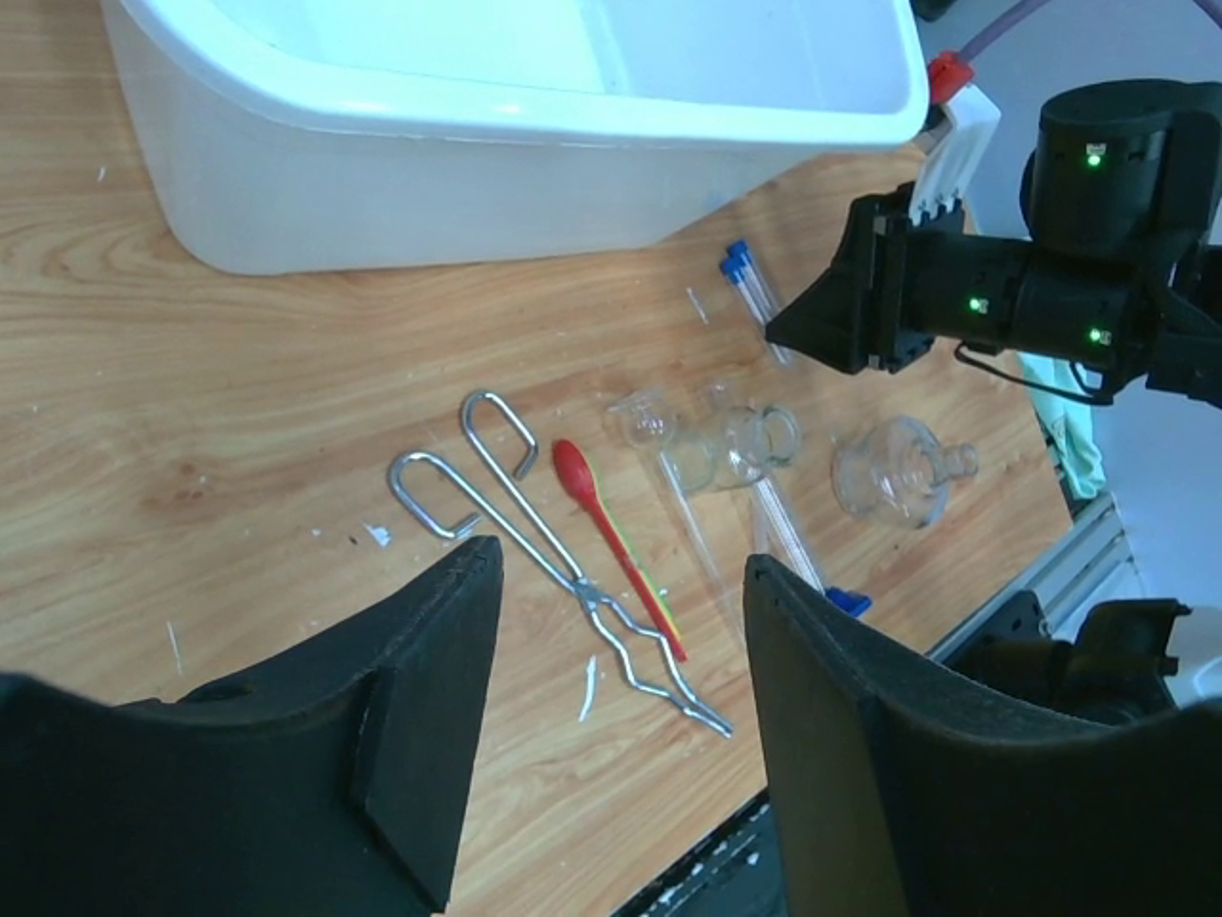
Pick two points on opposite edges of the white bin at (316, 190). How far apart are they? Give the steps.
True size ≈ 32.3 cm
Opposite edges: (140, 136), (909, 136)
Apparent size = 909 − 140 = 769 px
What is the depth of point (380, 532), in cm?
35.0
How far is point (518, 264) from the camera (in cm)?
41.6
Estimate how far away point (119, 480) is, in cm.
29.6
